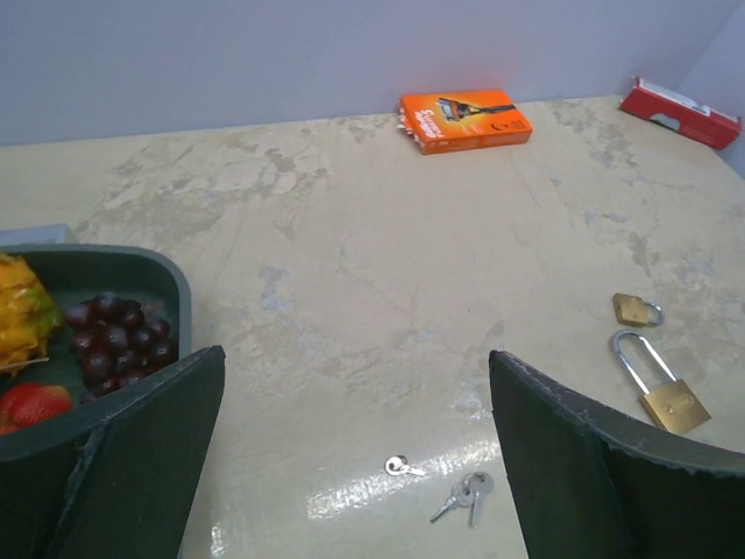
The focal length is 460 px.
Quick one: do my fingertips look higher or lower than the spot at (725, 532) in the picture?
In the picture, the fingertips appear higher than the spot at (725, 532).
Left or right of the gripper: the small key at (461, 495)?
Confirmed: right.
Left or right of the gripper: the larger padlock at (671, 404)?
Confirmed: right.
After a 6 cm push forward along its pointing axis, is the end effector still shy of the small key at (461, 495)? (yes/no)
no
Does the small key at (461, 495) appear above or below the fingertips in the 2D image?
The small key at (461, 495) appears below the fingertips in the 2D image.
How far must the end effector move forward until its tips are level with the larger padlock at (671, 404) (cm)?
12.6 cm more.
